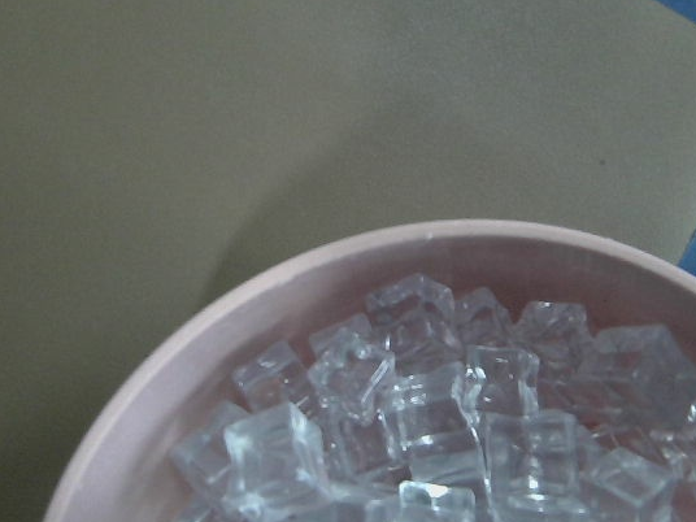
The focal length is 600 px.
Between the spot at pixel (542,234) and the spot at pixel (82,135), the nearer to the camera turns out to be the spot at pixel (542,234).
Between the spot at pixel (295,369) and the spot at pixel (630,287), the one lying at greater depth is the spot at pixel (295,369).
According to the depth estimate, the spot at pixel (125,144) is twenty-three centimetres from the camera.
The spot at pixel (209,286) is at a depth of twenty-three centimetres.
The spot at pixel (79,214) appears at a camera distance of twenty-three centimetres.
